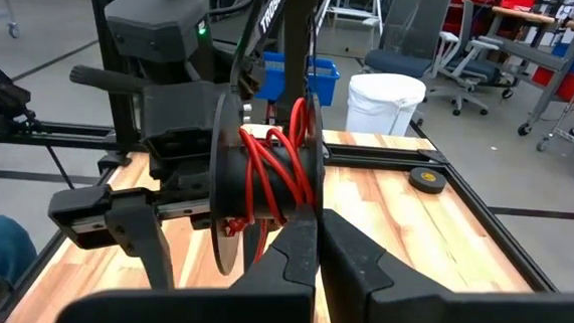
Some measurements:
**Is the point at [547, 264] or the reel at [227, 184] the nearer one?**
The reel at [227, 184], by the look of it.

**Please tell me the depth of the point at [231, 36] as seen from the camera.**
Approximately 33.4 centimetres.

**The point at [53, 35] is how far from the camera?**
The point at [53, 35] sits about 395.2 centimetres away.

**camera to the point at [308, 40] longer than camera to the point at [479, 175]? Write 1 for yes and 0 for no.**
0

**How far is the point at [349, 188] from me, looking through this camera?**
I'd say 68.3 centimetres.

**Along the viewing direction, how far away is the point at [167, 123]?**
The depth is 18.7 centimetres.

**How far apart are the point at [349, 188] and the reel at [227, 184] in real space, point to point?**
Best guess: 58.2 centimetres.

